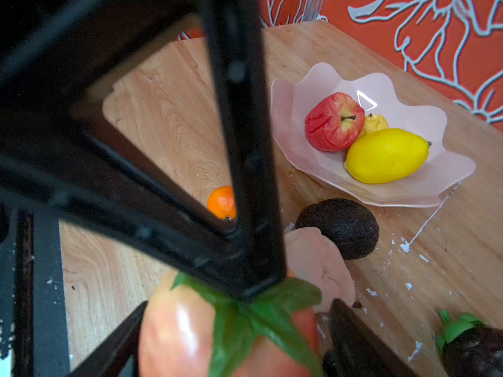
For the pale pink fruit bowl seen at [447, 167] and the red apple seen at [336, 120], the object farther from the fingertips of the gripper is the pale pink fruit bowl.
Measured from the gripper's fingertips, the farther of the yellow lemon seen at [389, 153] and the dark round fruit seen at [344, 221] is the yellow lemon.
